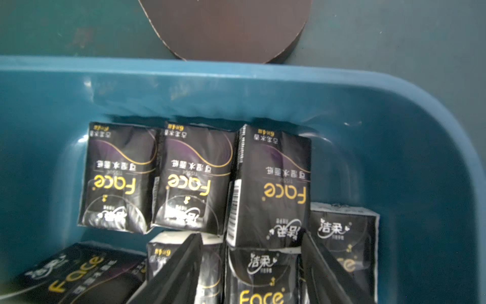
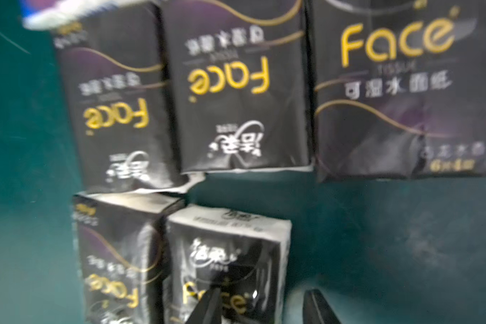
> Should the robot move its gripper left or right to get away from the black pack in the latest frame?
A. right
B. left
B.
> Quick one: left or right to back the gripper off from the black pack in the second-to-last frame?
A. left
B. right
B.
